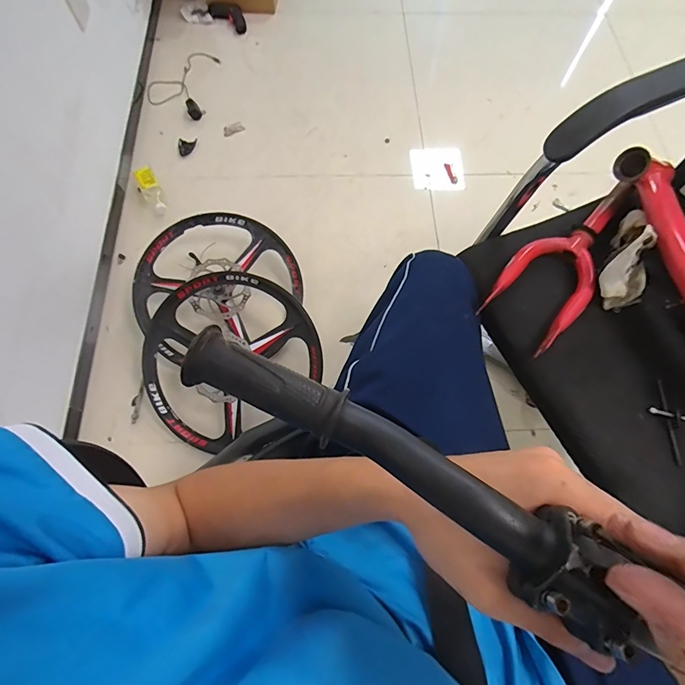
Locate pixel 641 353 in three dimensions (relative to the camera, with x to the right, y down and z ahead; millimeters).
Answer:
(431, 16, 595)

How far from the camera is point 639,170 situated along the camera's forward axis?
61.0 cm

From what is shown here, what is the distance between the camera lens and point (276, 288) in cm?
92.9

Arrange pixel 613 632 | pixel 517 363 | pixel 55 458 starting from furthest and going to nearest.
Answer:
pixel 517 363
pixel 55 458
pixel 613 632

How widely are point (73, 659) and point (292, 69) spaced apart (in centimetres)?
169.2

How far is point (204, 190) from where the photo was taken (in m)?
1.294

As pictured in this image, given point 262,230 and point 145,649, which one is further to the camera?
point 262,230

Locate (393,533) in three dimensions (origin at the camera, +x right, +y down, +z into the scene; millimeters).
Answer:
(47, 176, 382)

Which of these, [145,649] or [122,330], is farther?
[122,330]

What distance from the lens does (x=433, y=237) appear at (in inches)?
48.77

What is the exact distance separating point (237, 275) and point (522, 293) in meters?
0.602

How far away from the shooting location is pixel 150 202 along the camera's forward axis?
1235 millimetres

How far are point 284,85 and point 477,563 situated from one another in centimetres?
161.5

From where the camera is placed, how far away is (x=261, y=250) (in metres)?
1.082

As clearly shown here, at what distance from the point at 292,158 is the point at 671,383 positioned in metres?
1.171

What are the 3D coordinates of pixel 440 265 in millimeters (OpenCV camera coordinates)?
(141, -111, 596)

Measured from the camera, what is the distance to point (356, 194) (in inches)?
49.04

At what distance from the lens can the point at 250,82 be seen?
4.770 ft

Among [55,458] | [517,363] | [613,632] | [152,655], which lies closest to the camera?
[613,632]

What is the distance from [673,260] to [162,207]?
1.213 meters

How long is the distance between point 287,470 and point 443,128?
1.514 m

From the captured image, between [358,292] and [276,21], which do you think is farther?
[276,21]

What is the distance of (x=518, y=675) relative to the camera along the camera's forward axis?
0.345 metres
